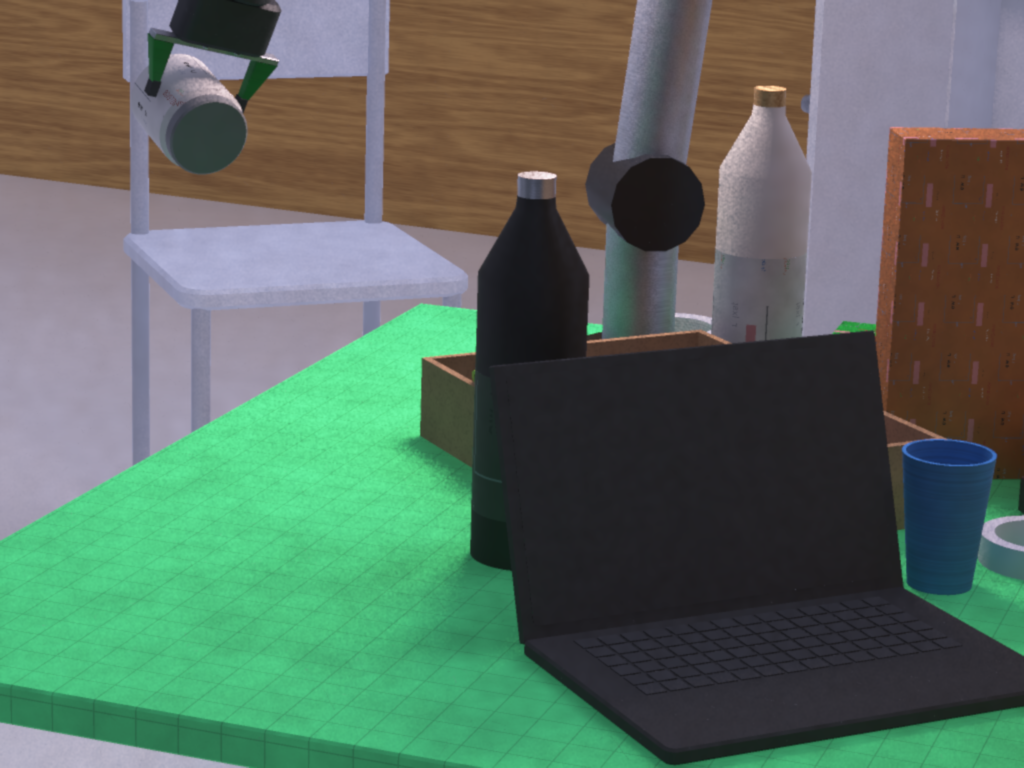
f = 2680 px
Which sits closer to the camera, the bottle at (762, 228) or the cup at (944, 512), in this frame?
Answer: The cup.
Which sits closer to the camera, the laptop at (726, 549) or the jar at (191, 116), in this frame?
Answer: The laptop.
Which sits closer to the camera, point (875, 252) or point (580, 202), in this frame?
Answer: Point (875, 252).
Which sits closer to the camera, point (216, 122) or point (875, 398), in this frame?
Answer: Point (875, 398).
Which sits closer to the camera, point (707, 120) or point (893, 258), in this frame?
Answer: Point (893, 258).
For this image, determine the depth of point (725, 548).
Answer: 7 ft.
